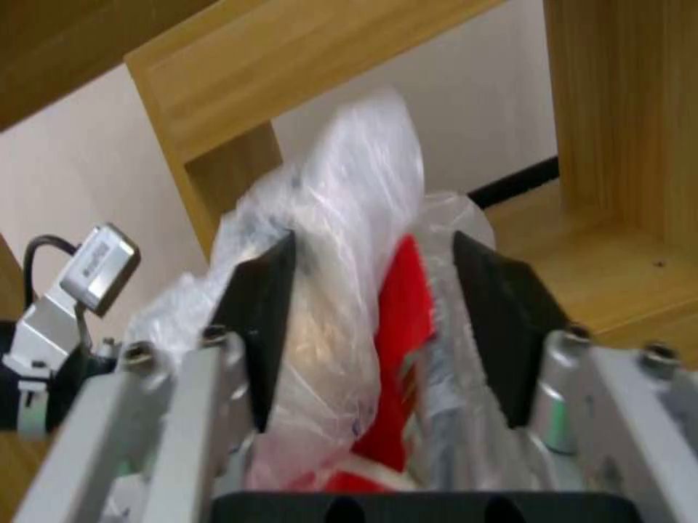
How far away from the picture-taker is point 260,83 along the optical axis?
331 mm

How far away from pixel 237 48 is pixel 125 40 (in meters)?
0.552

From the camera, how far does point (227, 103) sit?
33.8 centimetres

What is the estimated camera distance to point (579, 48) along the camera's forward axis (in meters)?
0.586

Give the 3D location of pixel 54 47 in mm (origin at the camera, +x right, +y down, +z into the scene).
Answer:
(-594, -324, 704)

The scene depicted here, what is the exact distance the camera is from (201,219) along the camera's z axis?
39.5 cm

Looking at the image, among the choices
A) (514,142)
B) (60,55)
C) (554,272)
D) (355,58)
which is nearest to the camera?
(355,58)

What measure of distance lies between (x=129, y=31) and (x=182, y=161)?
50.5 cm

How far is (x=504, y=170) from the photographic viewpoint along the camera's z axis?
1.006 metres

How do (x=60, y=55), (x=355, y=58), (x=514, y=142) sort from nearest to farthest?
1. (x=355, y=58)
2. (x=60, y=55)
3. (x=514, y=142)

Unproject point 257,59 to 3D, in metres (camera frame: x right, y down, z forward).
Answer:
(-0.085, -0.140, 0.324)

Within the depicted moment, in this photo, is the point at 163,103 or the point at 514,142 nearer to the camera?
the point at 163,103

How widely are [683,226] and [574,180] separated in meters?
0.227

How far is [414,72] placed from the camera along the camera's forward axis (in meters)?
0.895

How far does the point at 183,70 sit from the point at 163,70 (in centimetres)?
2.2

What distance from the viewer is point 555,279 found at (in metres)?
0.506

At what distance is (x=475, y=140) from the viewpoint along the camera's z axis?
968 millimetres

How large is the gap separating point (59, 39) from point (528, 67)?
106.7 centimetres

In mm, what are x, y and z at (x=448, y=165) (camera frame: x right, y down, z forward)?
(280, -202, 992)

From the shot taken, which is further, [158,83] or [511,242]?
[511,242]

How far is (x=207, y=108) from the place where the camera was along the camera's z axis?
13.40 inches

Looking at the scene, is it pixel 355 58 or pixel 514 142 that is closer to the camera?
pixel 355 58

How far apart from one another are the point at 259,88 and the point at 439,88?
69.9cm
